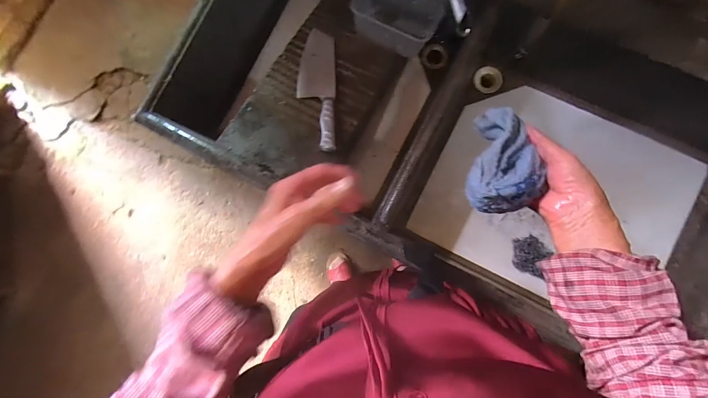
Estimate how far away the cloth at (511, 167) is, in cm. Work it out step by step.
Edges: (505, 106), (505, 213)
True size ≈ 11.5 cm
Apparent size = 213 − 106 = 107 px
Focal length ≈ 340 px
Distance = focal length × true size ÷ apparent size = 340 × 11.5 ÷ 107 = 36.5 cm
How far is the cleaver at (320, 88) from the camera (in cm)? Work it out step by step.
Edges: (319, 30), (319, 148)
True size ≈ 21.9 cm
Apparent size = 148 − 30 = 118 px
Distance = focal length × true size ÷ apparent size = 340 × 21.9 ÷ 118 = 63.1 cm
